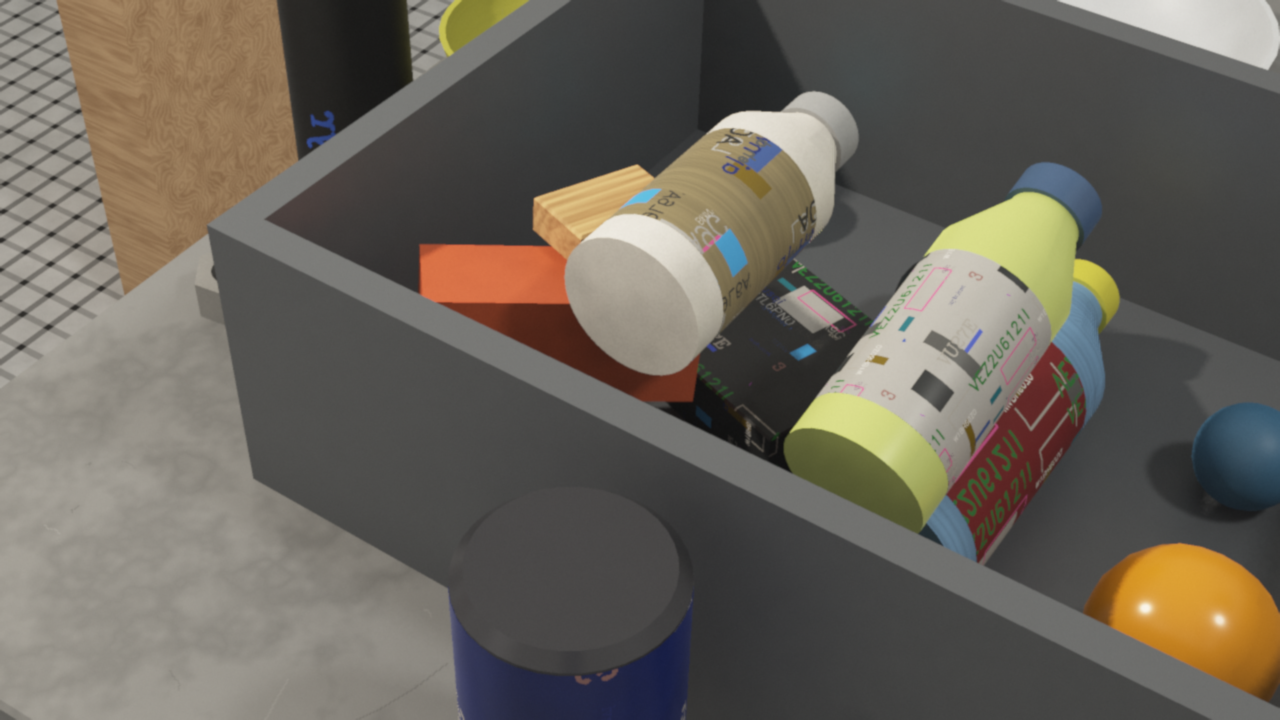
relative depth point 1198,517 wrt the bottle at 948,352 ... 115 millimeters
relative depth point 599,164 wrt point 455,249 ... 131 millimeters
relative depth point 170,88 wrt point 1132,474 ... 1265 millimeters
